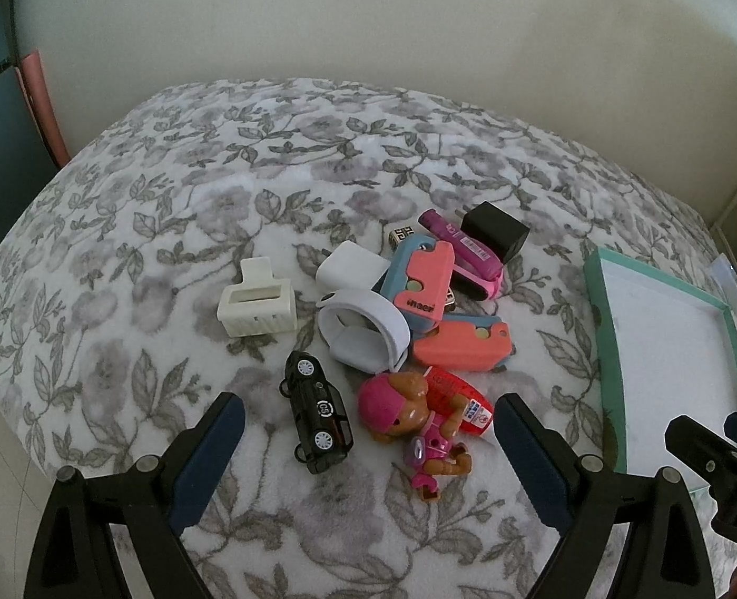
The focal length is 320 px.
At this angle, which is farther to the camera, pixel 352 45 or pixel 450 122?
pixel 352 45

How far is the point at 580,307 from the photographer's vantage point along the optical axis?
25.4 centimetres

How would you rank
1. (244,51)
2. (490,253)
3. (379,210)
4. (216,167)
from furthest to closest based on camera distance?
(244,51) > (216,167) > (379,210) > (490,253)

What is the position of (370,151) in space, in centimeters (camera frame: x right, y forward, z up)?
(0.3, 35.8, 17.6)

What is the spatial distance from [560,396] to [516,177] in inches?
10.44

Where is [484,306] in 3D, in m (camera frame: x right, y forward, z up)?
(0.093, 0.248, -0.006)

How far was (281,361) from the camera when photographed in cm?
21.5

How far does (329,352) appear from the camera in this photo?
0.726ft

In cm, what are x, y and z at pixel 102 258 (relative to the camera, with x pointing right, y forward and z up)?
(-28.5, 25.9, 4.6)

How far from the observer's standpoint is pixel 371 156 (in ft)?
1.159

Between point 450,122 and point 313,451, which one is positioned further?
point 450,122

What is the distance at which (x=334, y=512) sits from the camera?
163 mm

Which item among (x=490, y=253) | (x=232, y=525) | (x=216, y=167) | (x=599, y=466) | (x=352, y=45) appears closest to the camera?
(x=599, y=466)

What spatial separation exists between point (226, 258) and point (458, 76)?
49.7 centimetres

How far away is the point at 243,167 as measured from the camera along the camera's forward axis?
0.338 metres

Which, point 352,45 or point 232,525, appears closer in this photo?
point 232,525

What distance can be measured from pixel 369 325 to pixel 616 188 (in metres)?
0.462

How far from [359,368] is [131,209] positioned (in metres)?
0.328

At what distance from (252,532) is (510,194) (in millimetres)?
392

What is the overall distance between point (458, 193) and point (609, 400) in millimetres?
250

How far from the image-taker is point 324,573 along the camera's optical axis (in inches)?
5.50

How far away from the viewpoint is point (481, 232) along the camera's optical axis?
263mm

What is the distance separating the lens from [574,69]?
368 mm
